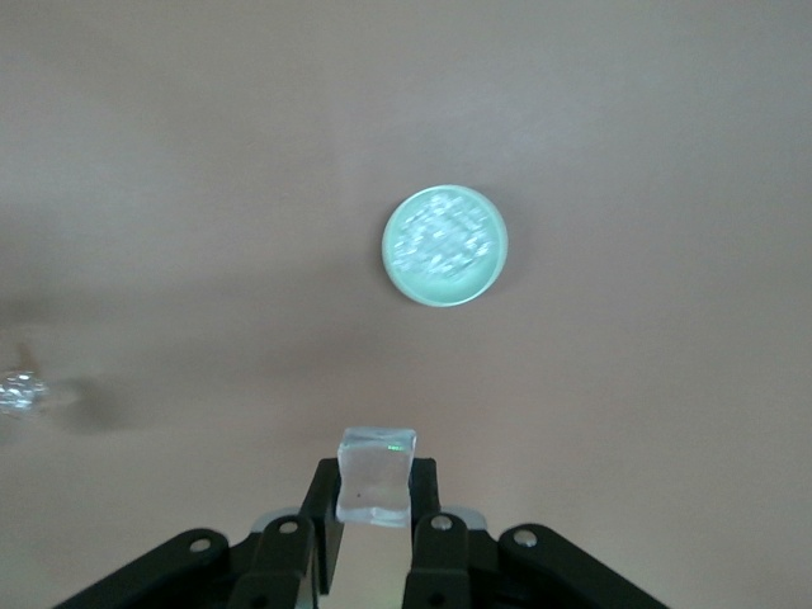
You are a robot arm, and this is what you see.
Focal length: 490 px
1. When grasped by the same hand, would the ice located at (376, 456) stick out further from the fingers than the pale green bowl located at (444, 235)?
no
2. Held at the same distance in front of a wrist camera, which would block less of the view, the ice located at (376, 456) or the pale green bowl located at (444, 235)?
the ice
